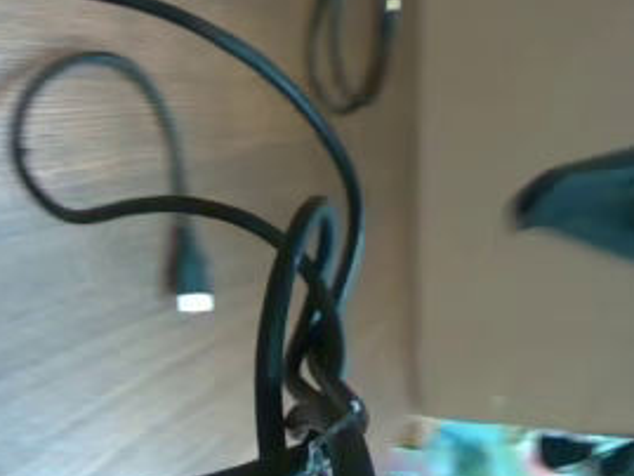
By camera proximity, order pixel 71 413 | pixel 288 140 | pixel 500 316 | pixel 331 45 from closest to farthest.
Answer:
pixel 71 413 < pixel 288 140 < pixel 331 45 < pixel 500 316

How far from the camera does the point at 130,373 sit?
44.2cm

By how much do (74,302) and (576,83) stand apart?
26.46 inches

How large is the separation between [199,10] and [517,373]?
0.67 m

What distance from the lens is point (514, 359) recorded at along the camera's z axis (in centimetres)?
96.7

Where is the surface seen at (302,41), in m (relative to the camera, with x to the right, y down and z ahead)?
(-0.010, -0.159, 0.624)

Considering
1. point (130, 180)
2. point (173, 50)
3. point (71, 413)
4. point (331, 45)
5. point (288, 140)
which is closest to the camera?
point (71, 413)

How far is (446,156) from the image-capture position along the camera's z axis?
3.121 feet

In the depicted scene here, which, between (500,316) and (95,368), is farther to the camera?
(500,316)

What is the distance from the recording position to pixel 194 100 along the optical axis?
48.4 cm

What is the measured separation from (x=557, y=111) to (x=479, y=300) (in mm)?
254

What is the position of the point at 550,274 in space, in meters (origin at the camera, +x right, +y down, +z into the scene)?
(0.289, 0.045, 0.929)

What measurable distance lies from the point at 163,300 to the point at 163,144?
9.3 cm

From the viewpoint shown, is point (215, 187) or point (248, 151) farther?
point (248, 151)

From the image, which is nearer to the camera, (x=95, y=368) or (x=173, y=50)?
(x=95, y=368)

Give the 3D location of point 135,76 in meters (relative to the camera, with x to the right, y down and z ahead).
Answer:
(-0.099, -0.089, 0.431)

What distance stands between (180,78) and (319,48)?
8.42 inches

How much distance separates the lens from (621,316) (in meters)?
0.91

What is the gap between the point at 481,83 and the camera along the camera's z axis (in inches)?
36.08

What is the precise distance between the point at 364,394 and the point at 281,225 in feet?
0.93

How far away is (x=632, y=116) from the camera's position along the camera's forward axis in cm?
85.1

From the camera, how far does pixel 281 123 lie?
597mm

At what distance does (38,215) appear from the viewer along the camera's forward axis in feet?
1.21
